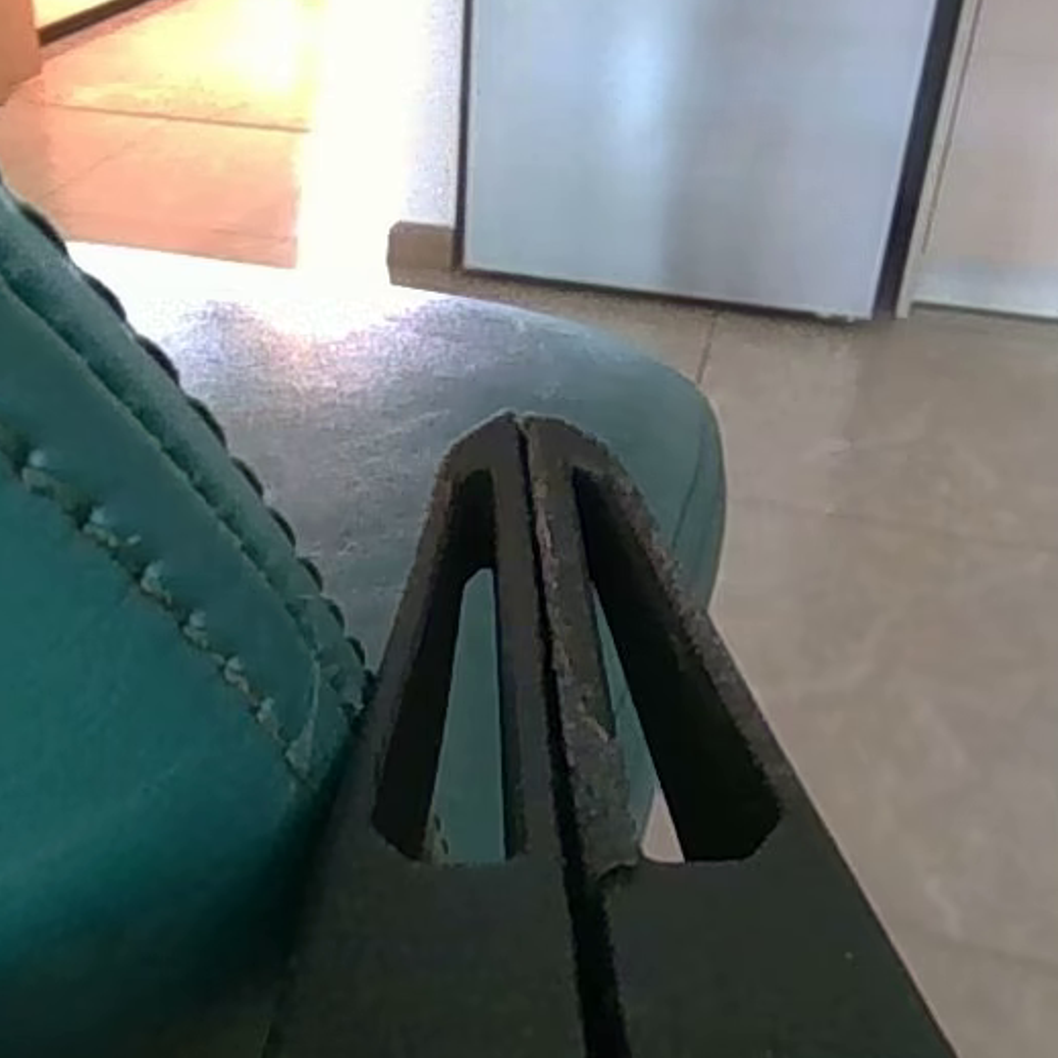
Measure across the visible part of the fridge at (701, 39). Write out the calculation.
True span: about 65.2 cm
Edges: (468, 30), (949, 49)
Apparent span = sqrt((949 - 468)^2 + (49 - 30)^2) = 481 px
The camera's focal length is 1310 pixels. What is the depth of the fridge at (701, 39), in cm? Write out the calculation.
Depth = focal length * true span / apparent span = 1310 * 65.2 / 481 = 177.6 cm
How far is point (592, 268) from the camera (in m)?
2.011
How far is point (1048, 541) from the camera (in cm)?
148.1
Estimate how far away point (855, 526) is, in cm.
149.8
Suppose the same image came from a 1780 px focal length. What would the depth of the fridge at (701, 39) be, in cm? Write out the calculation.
Depth = focal length * true span / apparent span = 1780 * 65.2 / 481 = 241.3 cm
